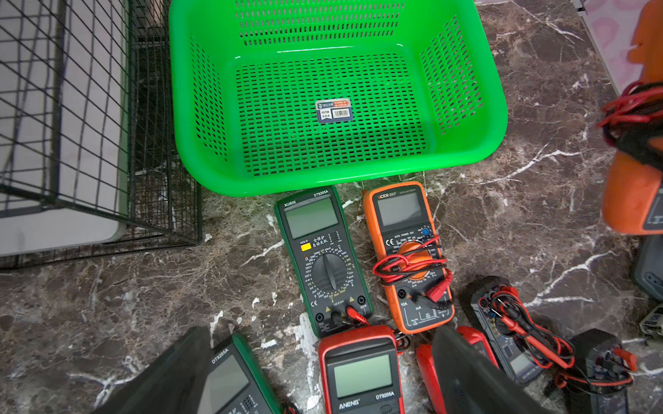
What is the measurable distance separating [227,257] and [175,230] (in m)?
0.076

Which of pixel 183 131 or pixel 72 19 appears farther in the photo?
pixel 183 131

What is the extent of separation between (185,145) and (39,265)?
0.794 ft

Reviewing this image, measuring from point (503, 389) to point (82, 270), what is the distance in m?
0.418

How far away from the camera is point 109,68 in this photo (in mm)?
163

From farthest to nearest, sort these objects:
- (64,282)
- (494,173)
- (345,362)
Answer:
(494,173), (64,282), (345,362)

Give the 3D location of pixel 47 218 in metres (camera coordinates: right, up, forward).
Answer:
(-0.185, -0.007, 0.145)

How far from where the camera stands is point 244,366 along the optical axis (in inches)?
10.41

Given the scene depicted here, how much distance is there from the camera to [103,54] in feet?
0.546

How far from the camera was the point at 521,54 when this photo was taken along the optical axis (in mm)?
440

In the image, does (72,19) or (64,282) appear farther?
(64,282)

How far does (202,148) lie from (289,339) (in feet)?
0.787

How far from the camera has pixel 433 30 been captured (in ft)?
1.149

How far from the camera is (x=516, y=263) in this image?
0.365 m

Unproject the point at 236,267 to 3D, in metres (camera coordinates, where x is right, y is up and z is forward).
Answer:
(-0.126, -0.075, 0.307)

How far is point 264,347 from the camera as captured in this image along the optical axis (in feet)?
0.969

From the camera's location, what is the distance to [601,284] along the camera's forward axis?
0.379 m
